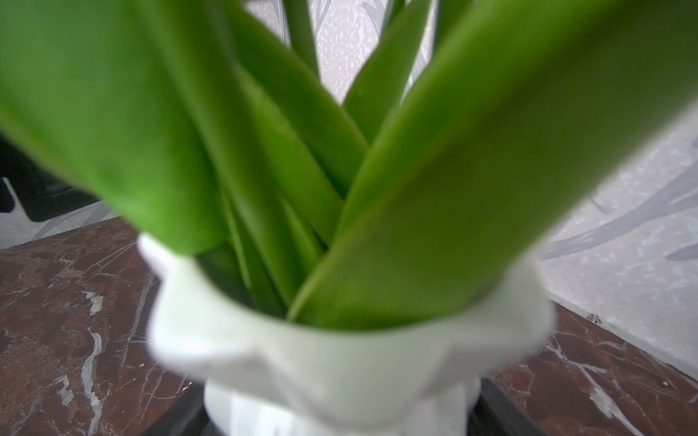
Prompt: Is pixel <57, 331> out past 6.6in from the camera?
Response: Yes.

Prompt: At what distance from the camera does pixel <592, 277> appear?
Response: 13.0in.

Prompt: Less than 6in between the lens and pixel <57, 299>?
Response: No.

